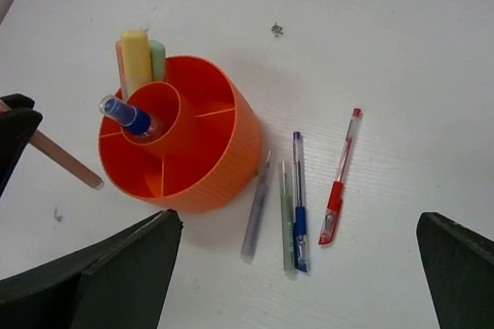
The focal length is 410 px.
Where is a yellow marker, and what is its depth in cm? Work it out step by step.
Location: (133, 40)
Edges: (133, 30), (140, 87)
Span in the image = sqrt((140 - 133)**2 + (87 - 30)**2) = 57 px
Actual span ~ 5.2 cm
Distance from the camera = focal length * actual span / span in the image = 410 * 5.2 / 57 = 37.4 cm
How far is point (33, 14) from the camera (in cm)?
63.5
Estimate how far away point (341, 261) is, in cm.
39.0
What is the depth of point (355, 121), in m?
0.432
